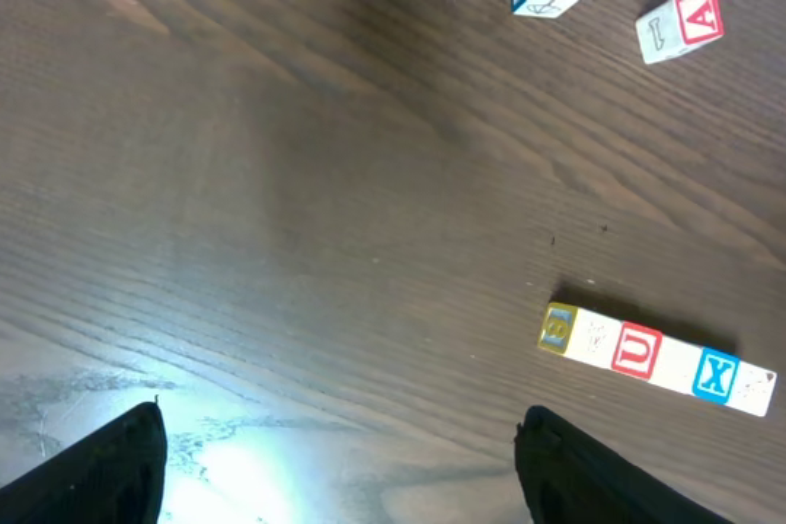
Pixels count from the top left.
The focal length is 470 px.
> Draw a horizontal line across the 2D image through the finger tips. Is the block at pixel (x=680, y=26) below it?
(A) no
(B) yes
(A)
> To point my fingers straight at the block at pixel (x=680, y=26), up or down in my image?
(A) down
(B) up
(B)
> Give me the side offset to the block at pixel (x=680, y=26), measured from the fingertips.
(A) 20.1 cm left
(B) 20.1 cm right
(B)
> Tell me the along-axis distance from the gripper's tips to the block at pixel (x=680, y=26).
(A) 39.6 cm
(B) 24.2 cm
(B)
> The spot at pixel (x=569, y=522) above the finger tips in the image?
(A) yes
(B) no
(B)
